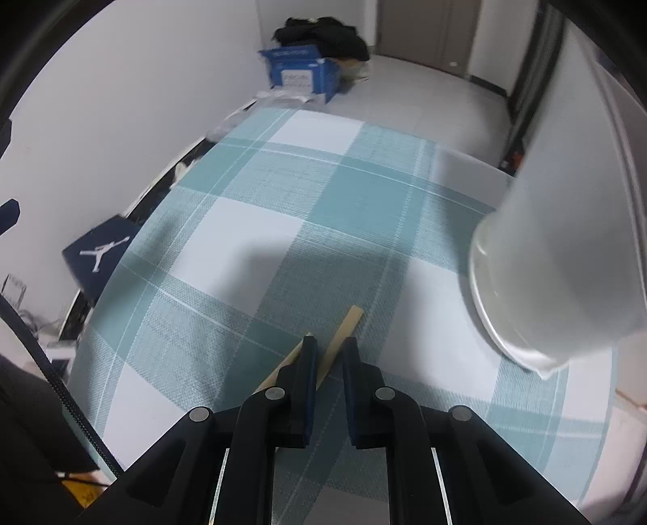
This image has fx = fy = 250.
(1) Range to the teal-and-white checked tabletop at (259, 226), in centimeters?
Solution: 14.8 cm
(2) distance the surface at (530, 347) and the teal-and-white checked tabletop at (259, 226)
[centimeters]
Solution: 17.3 cm
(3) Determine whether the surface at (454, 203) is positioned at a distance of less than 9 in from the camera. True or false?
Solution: true
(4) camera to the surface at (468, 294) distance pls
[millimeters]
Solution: 128 mm
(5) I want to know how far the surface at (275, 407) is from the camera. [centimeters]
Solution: 6.7 cm
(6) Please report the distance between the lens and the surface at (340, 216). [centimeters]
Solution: 15.0 cm
